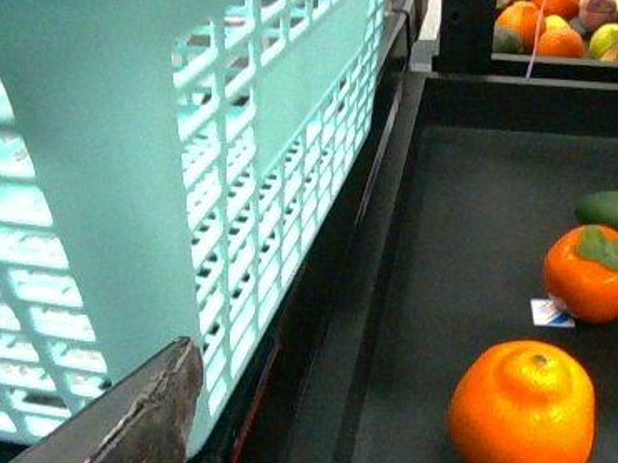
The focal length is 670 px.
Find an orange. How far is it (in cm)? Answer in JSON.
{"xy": [523, 415], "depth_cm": 40.6}
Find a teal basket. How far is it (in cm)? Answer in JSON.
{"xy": [125, 119], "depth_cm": 16.1}
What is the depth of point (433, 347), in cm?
57.3
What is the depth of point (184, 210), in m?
0.20
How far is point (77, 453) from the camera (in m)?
0.07
